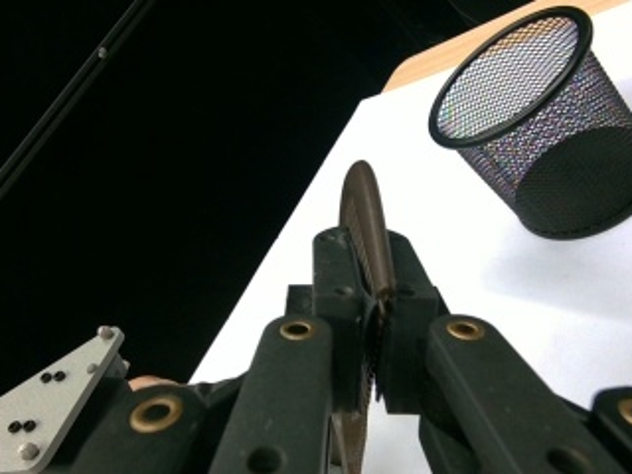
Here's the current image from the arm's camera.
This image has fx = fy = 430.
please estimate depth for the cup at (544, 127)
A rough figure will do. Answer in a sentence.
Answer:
From where the picture was taken, the cup at (544, 127) is about 20 cm away.
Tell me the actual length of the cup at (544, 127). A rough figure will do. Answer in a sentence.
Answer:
The actual length of the cup at (544, 127) is close to 13 cm.
